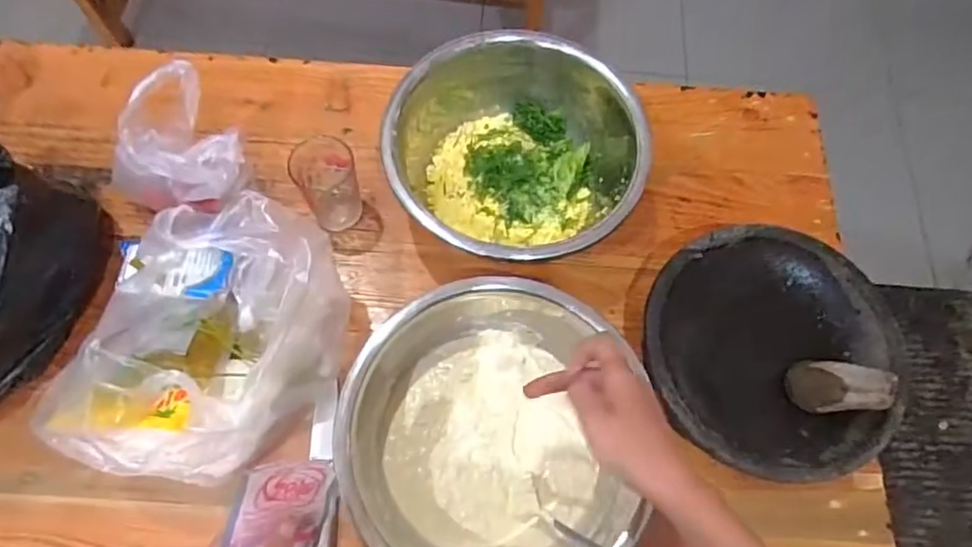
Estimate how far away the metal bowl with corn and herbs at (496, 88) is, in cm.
64.3
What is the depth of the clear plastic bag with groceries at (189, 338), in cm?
53.8
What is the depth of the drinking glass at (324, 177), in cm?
65.9
